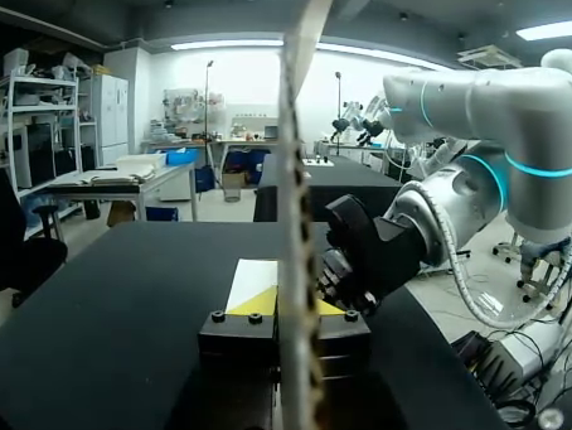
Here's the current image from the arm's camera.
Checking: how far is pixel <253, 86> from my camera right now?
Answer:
~4.33m
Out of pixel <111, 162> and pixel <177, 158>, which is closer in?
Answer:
pixel <177, 158>
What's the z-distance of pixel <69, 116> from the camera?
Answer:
~2.28m
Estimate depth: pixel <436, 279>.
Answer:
~1.72m
